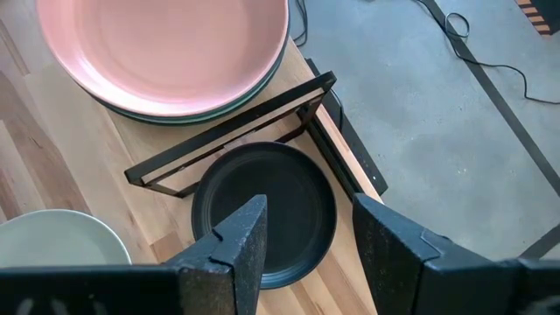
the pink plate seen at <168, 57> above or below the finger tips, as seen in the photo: above
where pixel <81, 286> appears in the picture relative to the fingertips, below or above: below
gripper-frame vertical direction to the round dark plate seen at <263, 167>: down
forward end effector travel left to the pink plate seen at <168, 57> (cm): 19
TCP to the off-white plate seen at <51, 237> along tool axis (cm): 21
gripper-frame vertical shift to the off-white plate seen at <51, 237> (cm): down 17
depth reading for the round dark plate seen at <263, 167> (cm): 41
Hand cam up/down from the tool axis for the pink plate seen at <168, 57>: up
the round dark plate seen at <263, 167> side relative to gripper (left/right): left
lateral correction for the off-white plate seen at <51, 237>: left
